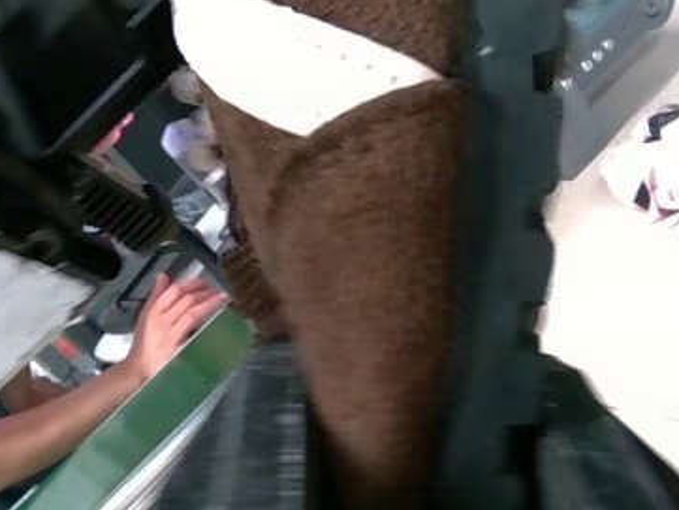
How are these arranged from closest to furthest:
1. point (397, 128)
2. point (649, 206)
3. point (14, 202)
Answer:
point (397, 128), point (14, 202), point (649, 206)

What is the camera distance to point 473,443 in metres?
0.07

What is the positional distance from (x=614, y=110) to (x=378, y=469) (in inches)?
19.03

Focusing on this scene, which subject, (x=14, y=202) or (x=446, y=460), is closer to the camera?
(x=446, y=460)

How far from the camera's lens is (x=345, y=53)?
0.07 metres

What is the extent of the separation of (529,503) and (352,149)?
0.124ft

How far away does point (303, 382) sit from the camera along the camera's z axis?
0.08 m

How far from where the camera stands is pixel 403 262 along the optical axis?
0.07 meters

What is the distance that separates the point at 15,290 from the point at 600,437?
0.267 ft

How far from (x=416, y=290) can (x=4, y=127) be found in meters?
0.07

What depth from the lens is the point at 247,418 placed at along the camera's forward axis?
0.07 metres

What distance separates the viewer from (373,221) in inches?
2.61

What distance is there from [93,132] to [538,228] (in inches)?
2.62

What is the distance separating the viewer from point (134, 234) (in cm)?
13.6

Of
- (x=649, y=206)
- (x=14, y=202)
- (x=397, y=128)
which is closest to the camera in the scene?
(x=397, y=128)

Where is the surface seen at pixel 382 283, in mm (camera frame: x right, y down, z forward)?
(4, 3, 66)

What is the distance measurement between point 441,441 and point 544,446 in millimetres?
10

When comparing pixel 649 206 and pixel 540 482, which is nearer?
pixel 540 482

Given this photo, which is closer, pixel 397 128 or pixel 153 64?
pixel 397 128

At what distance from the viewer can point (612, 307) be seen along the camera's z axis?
14.63 inches

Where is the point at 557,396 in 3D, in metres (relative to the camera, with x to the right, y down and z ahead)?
(0.023, 0.015, 0.076)

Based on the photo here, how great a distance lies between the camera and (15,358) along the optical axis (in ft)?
0.38

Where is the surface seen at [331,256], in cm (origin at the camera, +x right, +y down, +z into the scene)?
(-0.1, 0.0, 6.7)
